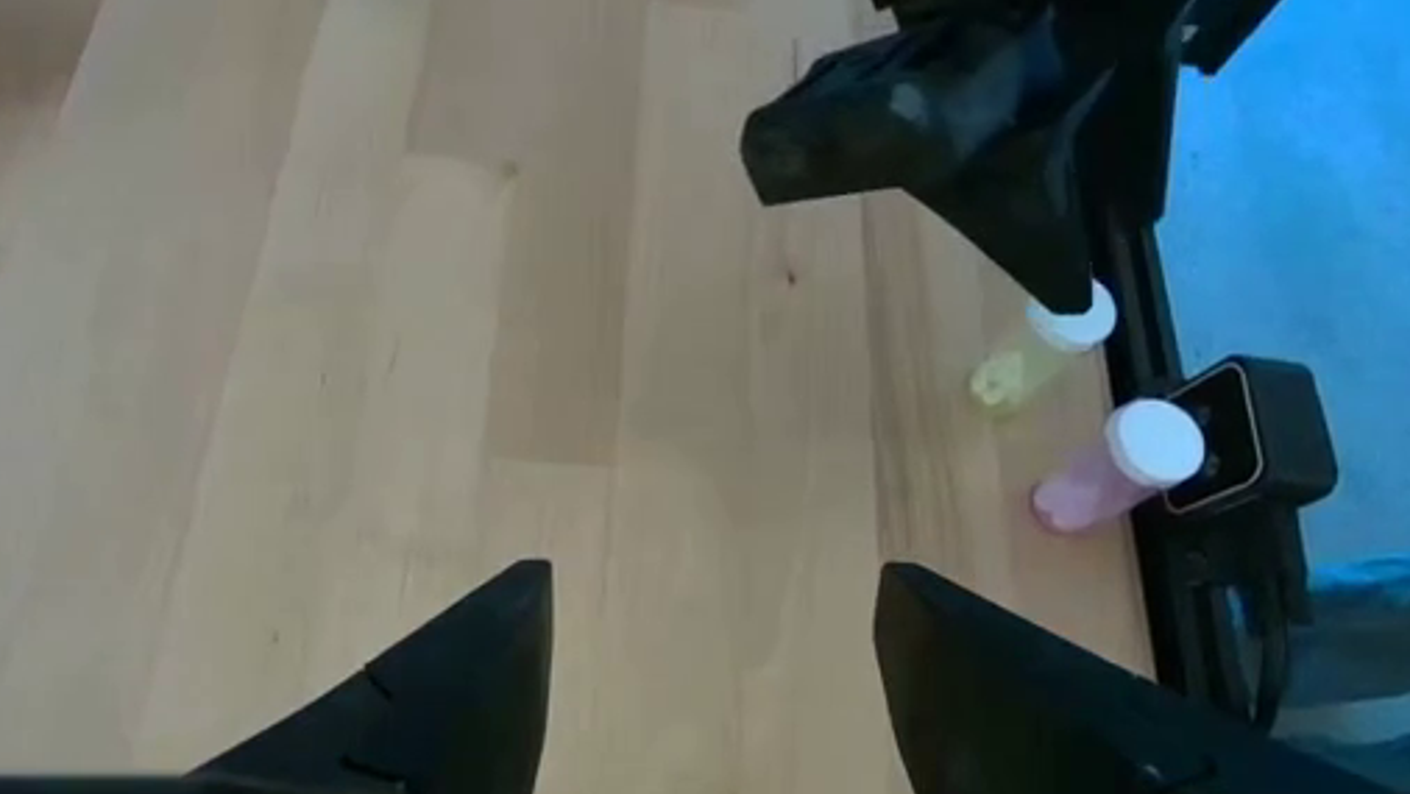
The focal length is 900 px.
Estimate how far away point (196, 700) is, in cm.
28.2
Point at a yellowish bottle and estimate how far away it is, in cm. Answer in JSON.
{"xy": [1049, 338], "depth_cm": 28.5}
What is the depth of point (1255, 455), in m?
0.28
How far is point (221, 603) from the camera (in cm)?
29.4
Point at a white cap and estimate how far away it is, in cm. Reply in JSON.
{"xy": [1155, 436], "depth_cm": 27.1}
